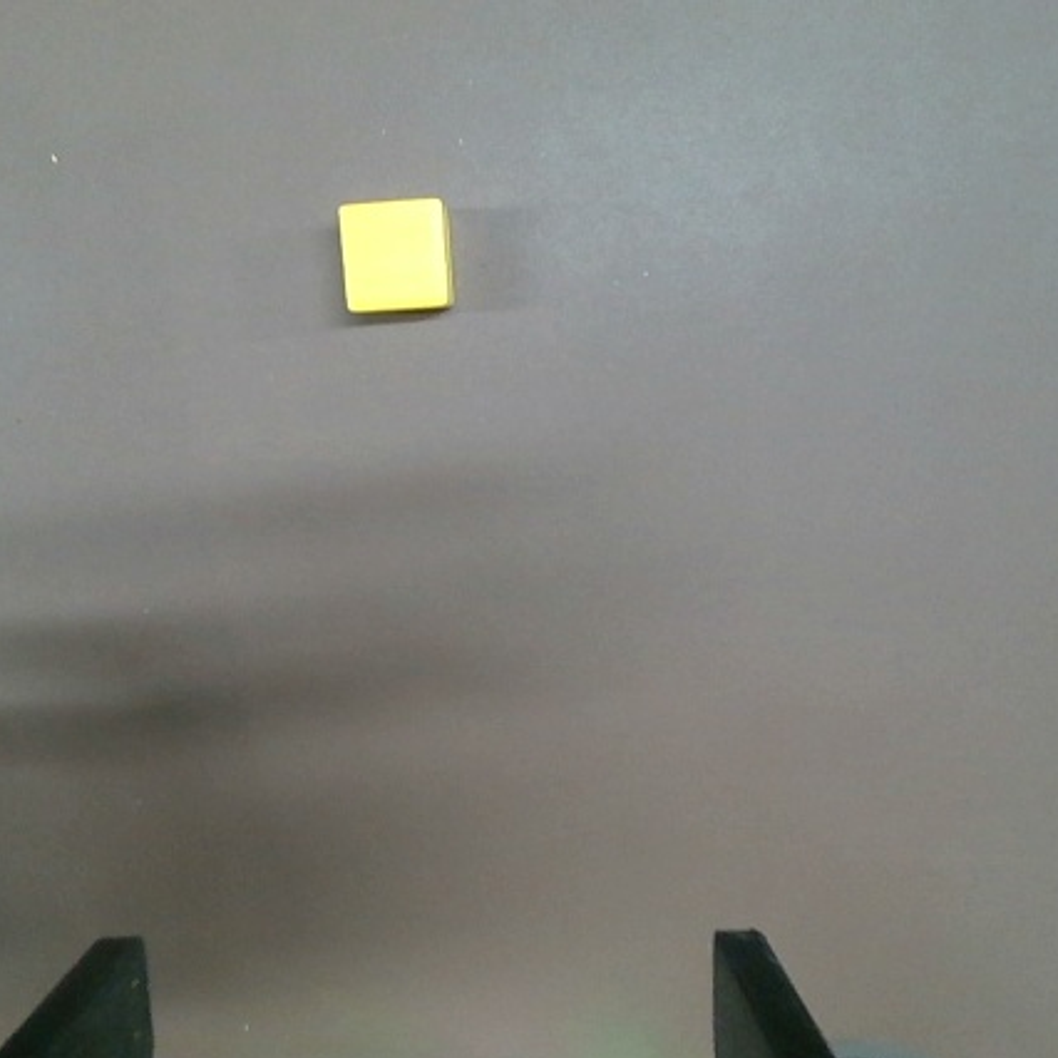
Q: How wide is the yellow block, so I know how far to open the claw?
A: 0.05 m
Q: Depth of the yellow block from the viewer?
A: 0.47 m
